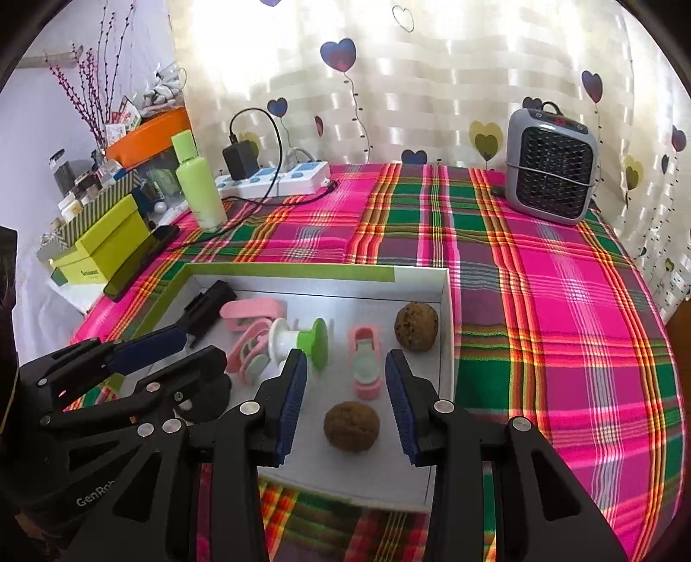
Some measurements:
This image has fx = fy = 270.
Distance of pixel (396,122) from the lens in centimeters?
39 centimeters
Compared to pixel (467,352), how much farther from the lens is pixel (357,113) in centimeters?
23 centimeters
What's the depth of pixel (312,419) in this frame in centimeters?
15 centimeters
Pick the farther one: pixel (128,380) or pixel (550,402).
Pixel (128,380)
